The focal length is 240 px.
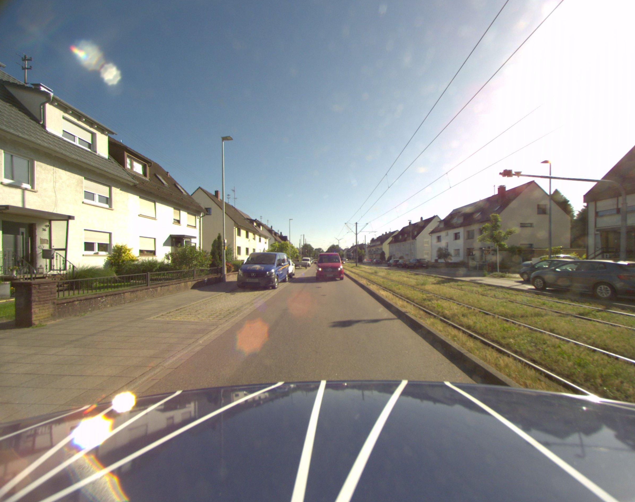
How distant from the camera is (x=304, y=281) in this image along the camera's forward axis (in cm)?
1665

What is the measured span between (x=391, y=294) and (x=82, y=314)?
10.4m

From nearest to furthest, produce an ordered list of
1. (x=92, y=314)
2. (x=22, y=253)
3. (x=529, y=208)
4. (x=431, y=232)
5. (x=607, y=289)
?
(x=92, y=314) < (x=607, y=289) < (x=22, y=253) < (x=529, y=208) < (x=431, y=232)

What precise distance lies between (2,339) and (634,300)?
16681 millimetres

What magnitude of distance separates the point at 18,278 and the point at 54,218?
2.59 metres

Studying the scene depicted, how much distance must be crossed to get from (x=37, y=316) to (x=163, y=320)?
228 centimetres

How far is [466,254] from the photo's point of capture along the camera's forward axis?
37564mm

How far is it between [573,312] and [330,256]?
13.3m

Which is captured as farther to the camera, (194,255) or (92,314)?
(194,255)

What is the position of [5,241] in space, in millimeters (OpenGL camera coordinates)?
(-12007, 354, -9632)

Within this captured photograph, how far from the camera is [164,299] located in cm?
924

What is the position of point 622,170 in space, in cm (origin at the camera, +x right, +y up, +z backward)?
(2527, 666, -1945)

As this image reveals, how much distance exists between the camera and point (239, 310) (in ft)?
25.7

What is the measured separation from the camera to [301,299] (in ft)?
31.1

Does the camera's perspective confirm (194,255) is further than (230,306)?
Yes

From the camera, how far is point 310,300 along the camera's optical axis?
9.30 metres

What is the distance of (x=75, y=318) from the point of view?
6070mm

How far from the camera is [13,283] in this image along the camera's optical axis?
9.38 metres

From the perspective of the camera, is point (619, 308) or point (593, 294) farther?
point (593, 294)

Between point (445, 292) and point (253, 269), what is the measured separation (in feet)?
29.6

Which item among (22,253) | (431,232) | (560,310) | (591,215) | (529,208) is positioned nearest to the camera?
(560,310)

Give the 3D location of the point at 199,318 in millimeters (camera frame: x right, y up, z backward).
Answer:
(-3263, -1884, -6686)

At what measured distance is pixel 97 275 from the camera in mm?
10955
